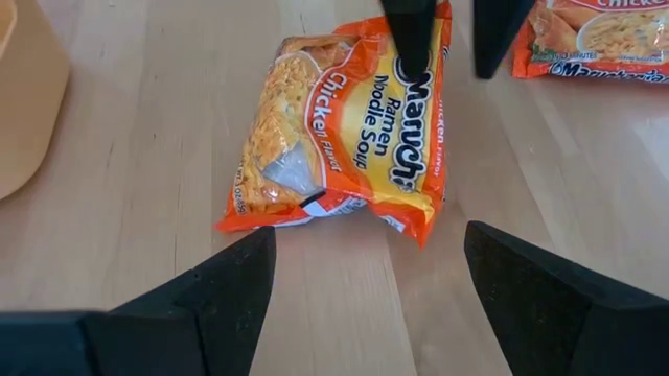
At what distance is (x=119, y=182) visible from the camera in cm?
19.0

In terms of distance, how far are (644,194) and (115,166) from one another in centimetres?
31.6

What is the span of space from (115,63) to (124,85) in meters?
0.022

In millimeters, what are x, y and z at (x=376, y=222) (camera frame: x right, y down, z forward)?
(24, 20, 189)

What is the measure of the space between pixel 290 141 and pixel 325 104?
2.9 centimetres

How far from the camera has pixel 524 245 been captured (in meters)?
0.086

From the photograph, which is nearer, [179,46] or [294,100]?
[294,100]

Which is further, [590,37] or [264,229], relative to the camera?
[590,37]

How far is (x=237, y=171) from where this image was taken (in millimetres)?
181

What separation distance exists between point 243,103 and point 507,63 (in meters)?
0.194

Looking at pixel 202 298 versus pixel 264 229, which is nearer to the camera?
pixel 202 298

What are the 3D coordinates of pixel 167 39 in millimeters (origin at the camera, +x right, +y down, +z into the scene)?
(-119, -106, 242)

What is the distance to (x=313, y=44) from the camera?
0.660ft

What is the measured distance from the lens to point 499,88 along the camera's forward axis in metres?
0.240

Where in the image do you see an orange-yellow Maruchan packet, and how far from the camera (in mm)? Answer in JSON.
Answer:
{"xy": [345, 146], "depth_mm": 169}

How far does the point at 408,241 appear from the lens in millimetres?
185

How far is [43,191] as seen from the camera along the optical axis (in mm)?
185

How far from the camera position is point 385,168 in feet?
0.541
